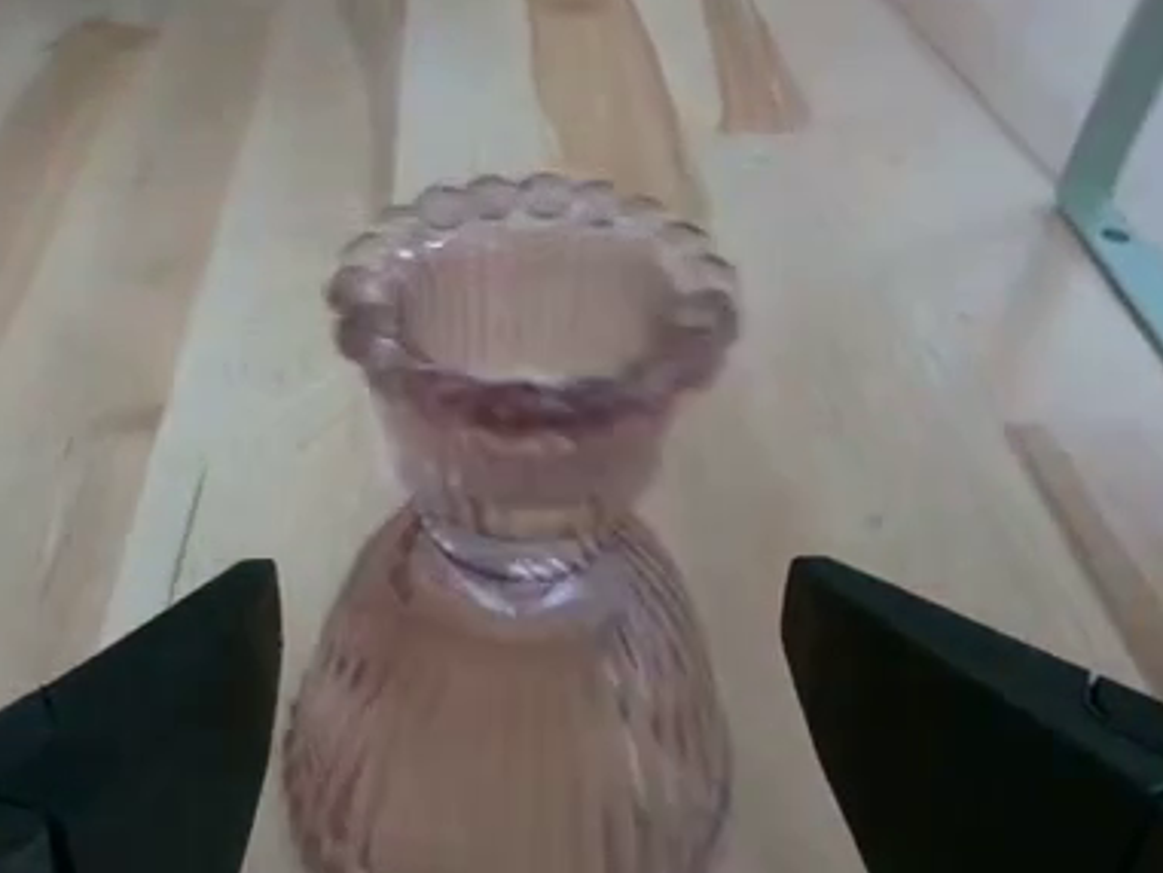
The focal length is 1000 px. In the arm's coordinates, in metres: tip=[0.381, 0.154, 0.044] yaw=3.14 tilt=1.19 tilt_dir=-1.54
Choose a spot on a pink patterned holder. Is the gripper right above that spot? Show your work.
Pink patterned holder: pixel (428, 825)
Spot straight below the gripper: (560, 616)
Gap right in the image: about -0.019 m
Gap up in the image: about -0.002 m
Image right, in the arm's axes = (cos(yaw), sin(yaw)) = (cos(3.14), sin(3.14)) = (-1.000, 0.002)
Image up, in the arm's axes = (-sin(yaw), cos(yaw)) = (-0.002, -1.000)
Move = gap right * image right + gap up * image up = -0.019 * (-1.000, 0.002) + (-0.002) * (-0.002, -1.000) = (0.019, 0.002) m
Goal = tip + move = (0.381, 0.154) + (0.019, 0.002) = (0.400, 0.156) m
Length of the move = sqrt(0.019^2 + 0.002^2) = 0.019 m
Lined up (within 0.02 m)? 0.019 < 0.02, so yes
